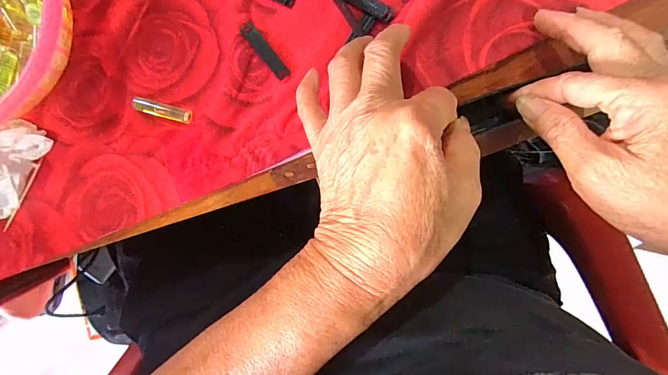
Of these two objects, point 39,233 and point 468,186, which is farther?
point 39,233

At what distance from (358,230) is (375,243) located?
1.1 centimetres

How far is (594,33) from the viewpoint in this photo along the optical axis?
22.9cm

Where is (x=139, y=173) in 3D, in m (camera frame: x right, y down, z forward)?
(-0.143, -0.010, 0.247)

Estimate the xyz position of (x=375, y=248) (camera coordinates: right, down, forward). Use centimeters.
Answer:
(1.9, 2.9, 17.2)

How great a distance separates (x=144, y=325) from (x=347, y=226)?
0.859 feet

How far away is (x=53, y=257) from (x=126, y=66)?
5.77 inches

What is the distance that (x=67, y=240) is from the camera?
0.789 ft

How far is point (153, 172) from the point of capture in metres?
0.247

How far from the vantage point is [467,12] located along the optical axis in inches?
10.38

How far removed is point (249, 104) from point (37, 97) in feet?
0.473

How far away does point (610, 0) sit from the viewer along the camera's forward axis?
0.266m

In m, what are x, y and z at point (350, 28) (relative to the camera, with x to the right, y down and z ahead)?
(0.011, -0.116, 0.257)

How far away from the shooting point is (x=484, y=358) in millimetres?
202

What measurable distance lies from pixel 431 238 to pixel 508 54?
0.171 m

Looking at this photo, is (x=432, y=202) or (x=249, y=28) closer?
(x=432, y=202)

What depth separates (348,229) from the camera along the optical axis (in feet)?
0.593

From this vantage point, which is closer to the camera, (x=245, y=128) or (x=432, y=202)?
(x=432, y=202)

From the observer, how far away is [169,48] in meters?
0.245

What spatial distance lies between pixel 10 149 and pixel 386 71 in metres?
0.250

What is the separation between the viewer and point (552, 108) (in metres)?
0.229
